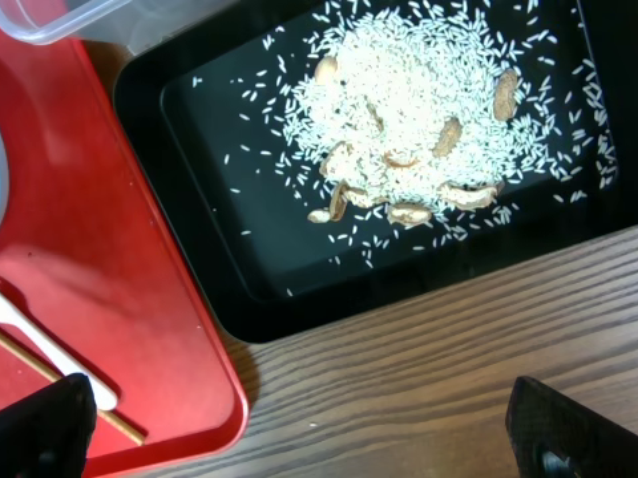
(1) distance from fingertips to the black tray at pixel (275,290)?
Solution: 8.4 inches
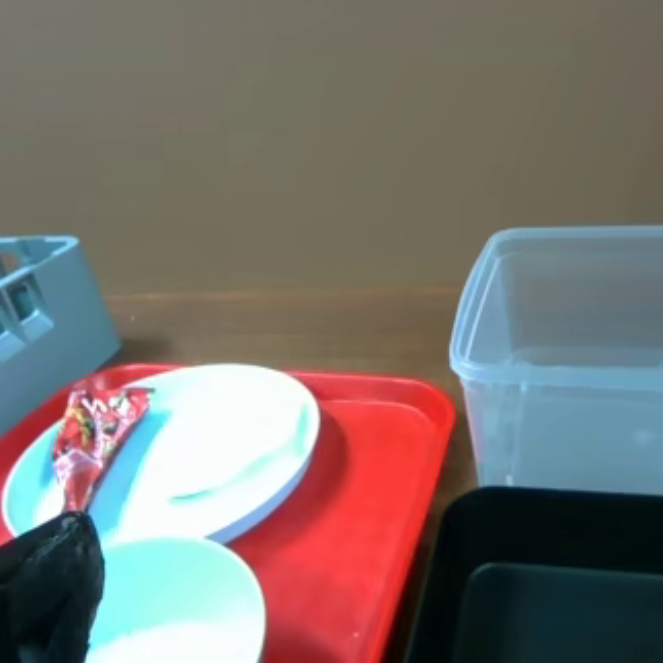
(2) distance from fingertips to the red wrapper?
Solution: 16.1 inches
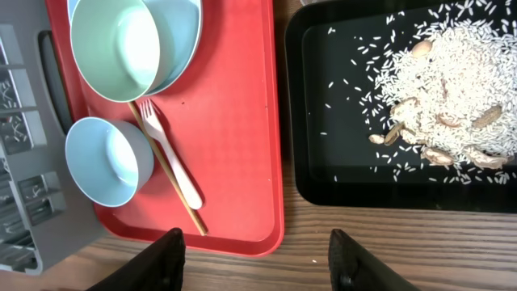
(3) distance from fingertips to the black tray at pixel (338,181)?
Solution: 8.5 inches
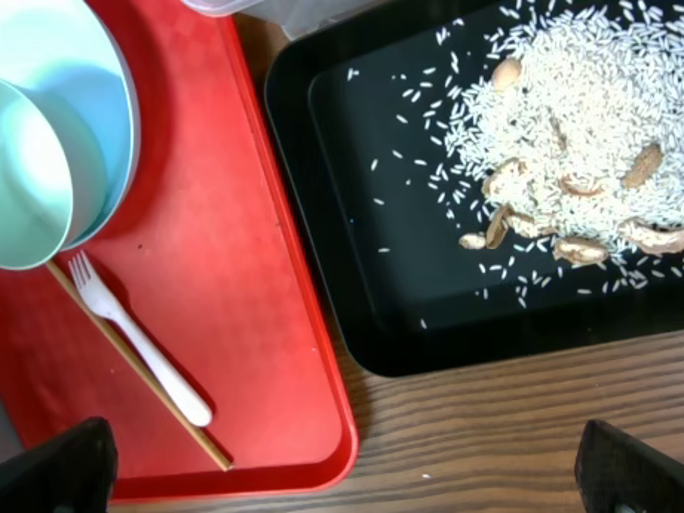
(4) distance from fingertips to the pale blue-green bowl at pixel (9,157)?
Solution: 14.2 inches
